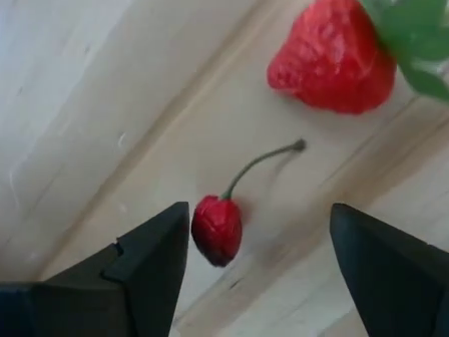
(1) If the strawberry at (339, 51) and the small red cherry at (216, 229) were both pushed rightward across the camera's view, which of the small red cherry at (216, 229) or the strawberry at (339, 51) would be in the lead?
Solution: The strawberry
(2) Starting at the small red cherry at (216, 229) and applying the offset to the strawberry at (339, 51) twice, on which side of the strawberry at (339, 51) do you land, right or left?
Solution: Right
